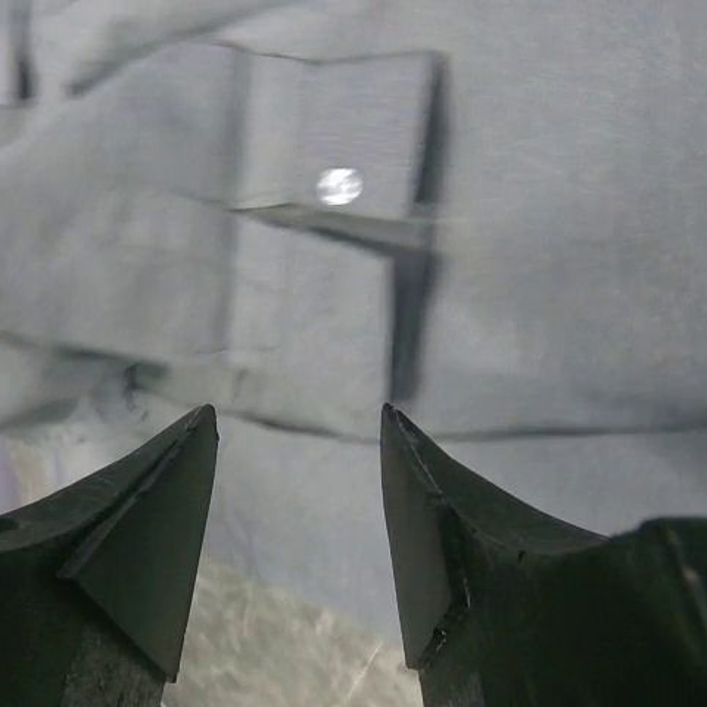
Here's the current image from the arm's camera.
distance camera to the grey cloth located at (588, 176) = 6 inches
